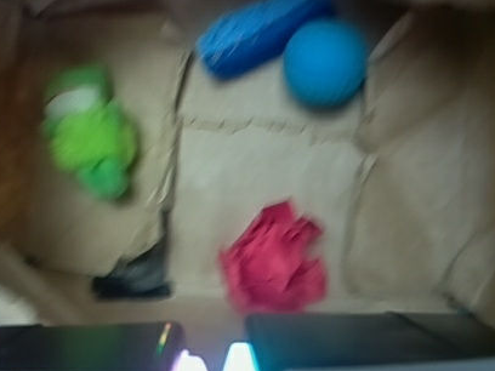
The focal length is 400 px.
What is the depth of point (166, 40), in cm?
22.4
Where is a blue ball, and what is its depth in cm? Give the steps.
Pixel: (326, 53)
Edge pixels: (325, 20), (325, 108)
Size in the image = 108 - 20 = 88 px
Physical size ≈ 4.1 cm
Distance = focal length · physical size / size in the image = 400 · 4.1 / 88 = 18.6 cm
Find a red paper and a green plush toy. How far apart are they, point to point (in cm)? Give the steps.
Red paper: pixel (269, 275), depth ≈ 19.3 cm
Green plush toy: pixel (91, 136), depth ≈ 20.9 cm
Offset in the image plane ≈ 11.4 cm
Depth offset = 20.9 - 19.3 = 1.6 cm
Straight-line distance = √(offset in the image plane² + depth offset²) = √(11.4² + 1.6²) = 11.5 cm
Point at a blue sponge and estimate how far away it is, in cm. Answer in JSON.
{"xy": [254, 33], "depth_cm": 19.7}
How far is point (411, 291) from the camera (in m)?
0.206
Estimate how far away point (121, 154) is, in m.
0.215
